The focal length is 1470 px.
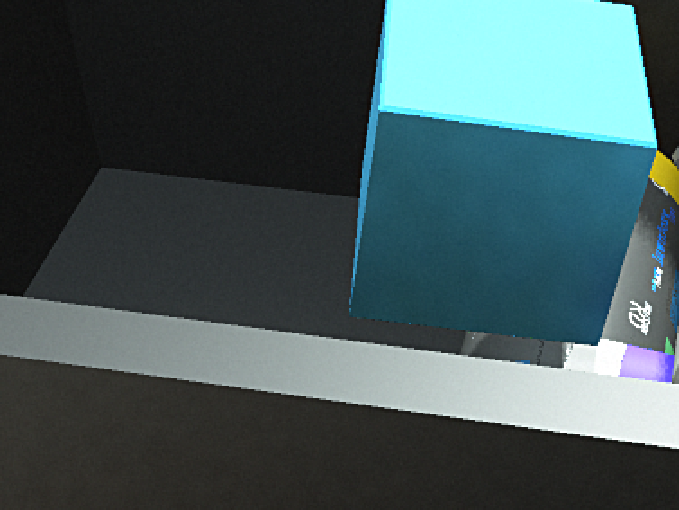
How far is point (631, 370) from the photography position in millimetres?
340

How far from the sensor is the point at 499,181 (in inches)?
12.45

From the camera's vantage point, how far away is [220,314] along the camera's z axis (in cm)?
48.9

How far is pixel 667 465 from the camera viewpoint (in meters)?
0.219
